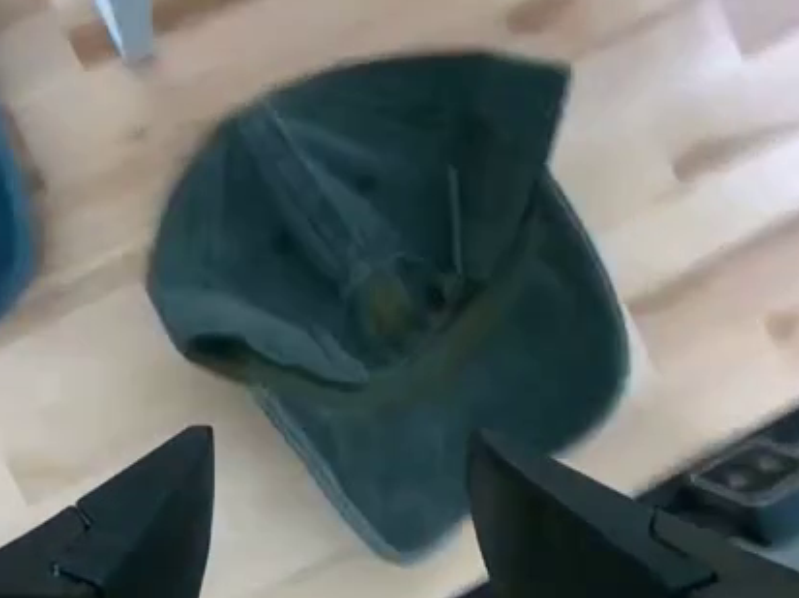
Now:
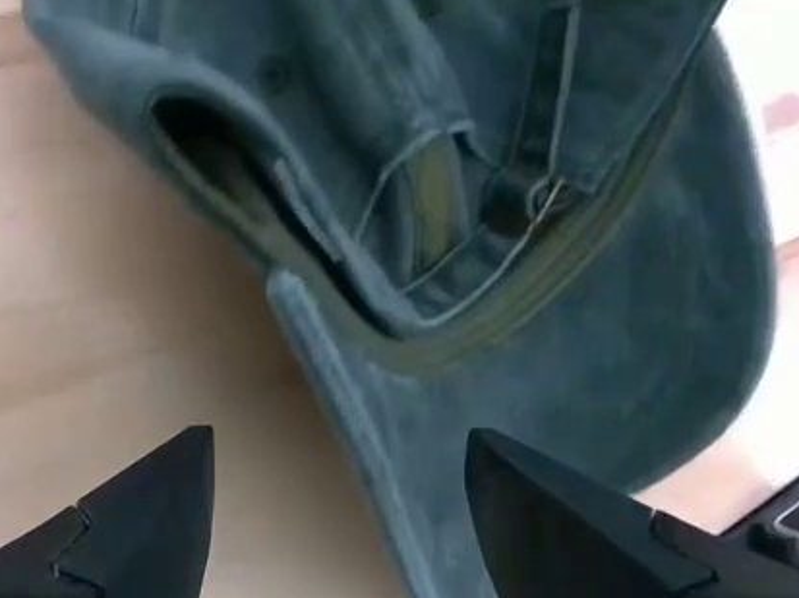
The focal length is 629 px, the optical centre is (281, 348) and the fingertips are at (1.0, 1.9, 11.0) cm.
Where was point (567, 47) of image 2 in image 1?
[452, 194]
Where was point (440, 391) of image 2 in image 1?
[394, 414]
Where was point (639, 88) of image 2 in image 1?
[504, 211]
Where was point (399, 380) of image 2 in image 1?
[357, 415]
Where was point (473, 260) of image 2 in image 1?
[415, 330]
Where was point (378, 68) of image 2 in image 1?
[330, 243]
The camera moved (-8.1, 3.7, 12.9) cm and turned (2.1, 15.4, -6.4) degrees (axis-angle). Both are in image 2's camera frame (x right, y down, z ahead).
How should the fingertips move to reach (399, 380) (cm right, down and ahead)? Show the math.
Match in image 1: (357, 415)
Lens distortion: small
Without the rotation = (357, 415) rotated by (-2.1, -15.4, 6.4) degrees = (178, 438)
Disparity in x = 178 - 399 = -221 px
Pixels from centre = 178 - 281 = -103 px
Depth = (focal length × move right - pixels from centre × move ahead) / disparity = (629 × (-8.1) - (-103) × 12.9) / (-221) = (-5094.9 - (-1328.7)) / (-221) = -3766.2 / (-221) = 17.0 cm
Right of the camera = (x - centre x) × depth / focal length = (399 - 281) × 17.0 / 629 = 3.2 cm
Down from the camera = (y - centre y) × depth / focal length = (380 - 348) × 17.0 / 629 = 0.9 cm
Offset = (right, down, depth) - fingertips = (3.2, 0.9, 17.0) - (1.0, 1.9, 11.0) = (2.2, -1.0, 6.0) cm
Between the fingers? no
